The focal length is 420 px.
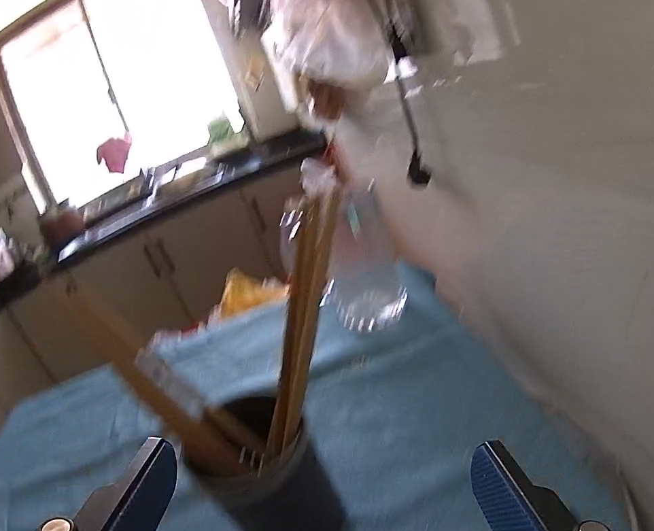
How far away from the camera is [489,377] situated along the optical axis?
0.339m

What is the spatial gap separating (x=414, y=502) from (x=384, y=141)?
0.712 metres

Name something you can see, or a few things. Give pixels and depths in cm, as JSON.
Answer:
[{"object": "dark cup", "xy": [280, 498], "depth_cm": 20.2}]

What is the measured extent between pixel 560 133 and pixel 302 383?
305 millimetres

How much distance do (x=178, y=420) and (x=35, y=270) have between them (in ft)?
5.553

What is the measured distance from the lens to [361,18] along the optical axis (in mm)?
561

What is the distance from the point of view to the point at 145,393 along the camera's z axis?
0.742ft

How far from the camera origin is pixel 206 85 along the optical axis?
71.40 inches

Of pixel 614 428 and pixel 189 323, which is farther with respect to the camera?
pixel 189 323

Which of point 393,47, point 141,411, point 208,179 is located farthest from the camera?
point 208,179

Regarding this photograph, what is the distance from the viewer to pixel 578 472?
22.4 cm

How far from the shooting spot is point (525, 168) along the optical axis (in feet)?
1.302

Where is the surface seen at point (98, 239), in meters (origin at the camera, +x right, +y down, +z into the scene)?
(-0.845, -0.122, 1.393)

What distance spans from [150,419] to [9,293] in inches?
57.36

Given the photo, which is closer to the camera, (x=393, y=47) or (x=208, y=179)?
(x=393, y=47)

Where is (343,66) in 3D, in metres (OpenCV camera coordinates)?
(0.026, -0.312, 0.601)

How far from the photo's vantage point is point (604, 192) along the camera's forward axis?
11.41 inches

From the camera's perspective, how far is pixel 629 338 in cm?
30.2
